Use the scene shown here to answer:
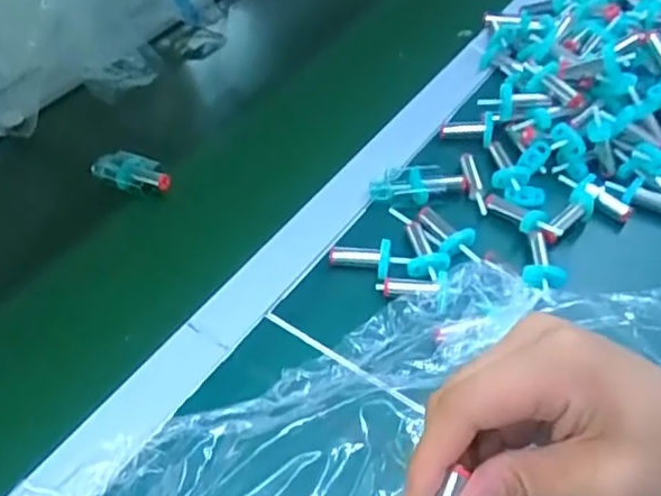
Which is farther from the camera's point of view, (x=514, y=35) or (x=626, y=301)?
(x=514, y=35)

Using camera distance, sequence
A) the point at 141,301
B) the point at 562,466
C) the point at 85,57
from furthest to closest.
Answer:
the point at 141,301, the point at 85,57, the point at 562,466

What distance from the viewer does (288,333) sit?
0.452 metres

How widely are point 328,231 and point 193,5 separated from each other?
356 mm

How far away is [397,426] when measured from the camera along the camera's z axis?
0.360 metres

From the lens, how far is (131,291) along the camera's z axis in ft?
2.851

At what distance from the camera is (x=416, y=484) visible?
24.4cm

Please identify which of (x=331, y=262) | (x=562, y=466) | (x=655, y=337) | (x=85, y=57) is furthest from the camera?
(x=85, y=57)

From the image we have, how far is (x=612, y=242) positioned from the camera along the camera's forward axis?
514mm

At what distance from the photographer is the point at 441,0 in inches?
33.84

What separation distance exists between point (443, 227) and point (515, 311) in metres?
0.106

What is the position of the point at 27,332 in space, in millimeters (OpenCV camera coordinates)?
(-432, 121, 909)

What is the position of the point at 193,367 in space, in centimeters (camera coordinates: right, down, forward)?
(-9.2, 8.0, 43.2)

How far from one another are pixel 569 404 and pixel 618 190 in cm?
34.0

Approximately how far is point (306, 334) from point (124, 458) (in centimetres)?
14.2

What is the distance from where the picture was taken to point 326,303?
0.460m

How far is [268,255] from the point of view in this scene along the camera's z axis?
0.521 metres

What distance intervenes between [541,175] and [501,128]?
0.200ft

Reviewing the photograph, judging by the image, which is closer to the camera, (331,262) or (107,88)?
(331,262)

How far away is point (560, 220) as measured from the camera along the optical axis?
0.499m

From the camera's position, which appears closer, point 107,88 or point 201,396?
point 201,396

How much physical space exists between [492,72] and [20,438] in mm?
836

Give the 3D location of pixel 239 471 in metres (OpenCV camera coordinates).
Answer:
(-0.051, 0.125, 0.359)
